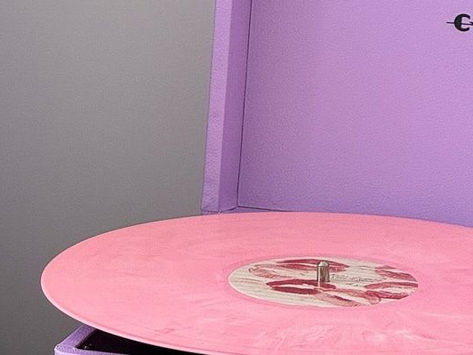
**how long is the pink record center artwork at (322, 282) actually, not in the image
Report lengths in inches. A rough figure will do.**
Maybe 4 in.

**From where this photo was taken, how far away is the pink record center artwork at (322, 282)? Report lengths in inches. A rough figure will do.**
45 in from the camera.

